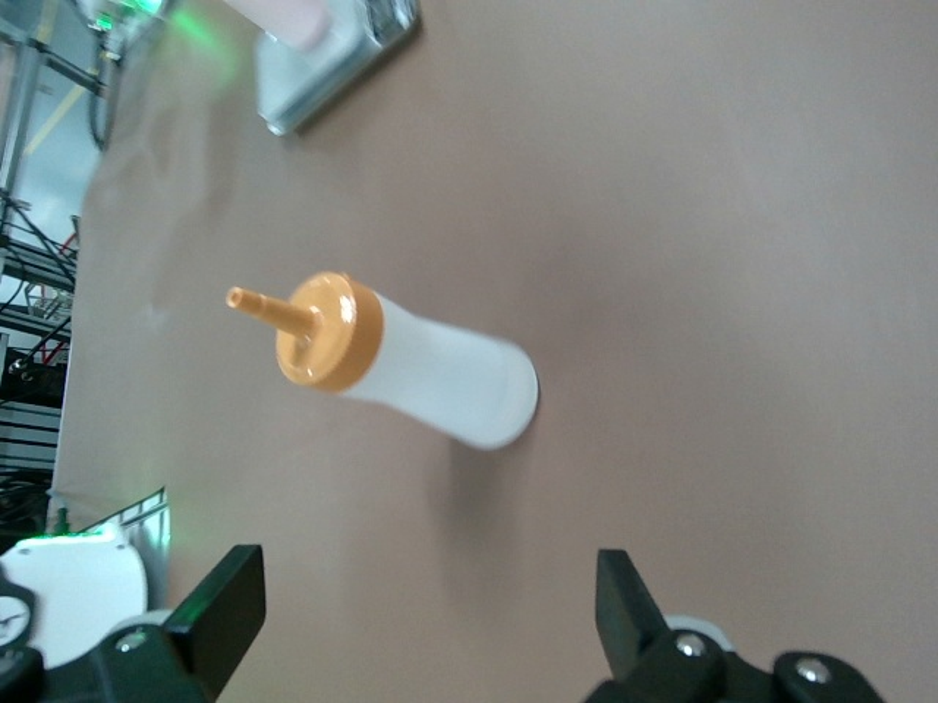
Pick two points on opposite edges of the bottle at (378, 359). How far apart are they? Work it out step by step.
True size ≈ 4.8 cm
Edge pixels: (365, 398), (398, 305)
Size in pixels = √((398 - 365)² + (398 - 305)²) = 99 px
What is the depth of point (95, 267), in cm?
84.0
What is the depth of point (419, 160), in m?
0.490
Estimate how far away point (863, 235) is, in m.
0.280
